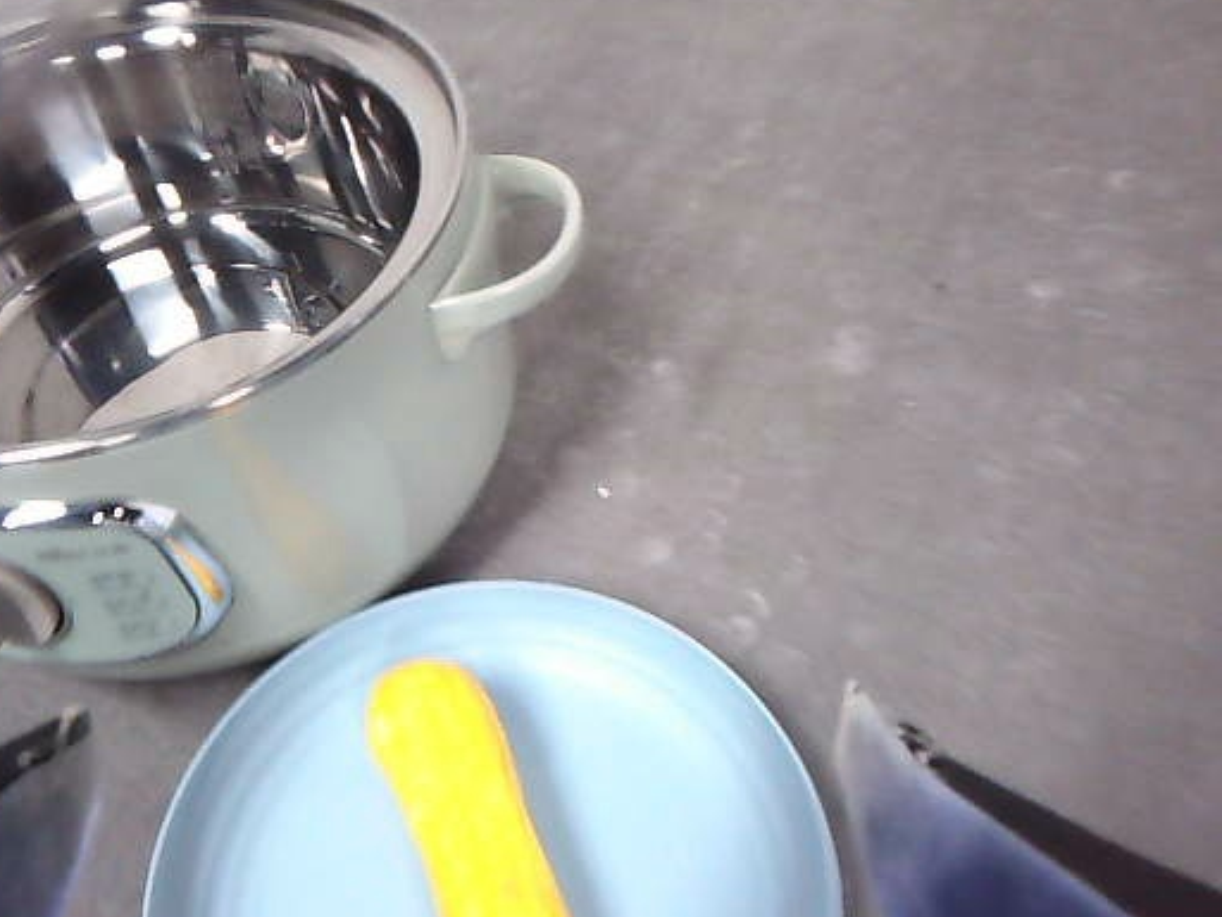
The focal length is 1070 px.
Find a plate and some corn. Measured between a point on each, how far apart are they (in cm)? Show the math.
Plate: at (699, 801), depth ≈ 33.5 cm
Corn: at (482, 844), depth ≈ 30.2 cm
Offset across the image ≈ 6.8 cm
Depth offset = 33.5 − 30.2 = 3.3 cm
Total distance = √(offset across the image² + depth offset²) = √(6.8² + 3.3²) = 7.6 cm
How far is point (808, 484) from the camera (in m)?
0.411
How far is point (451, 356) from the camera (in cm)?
33.1
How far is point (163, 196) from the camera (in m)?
0.445
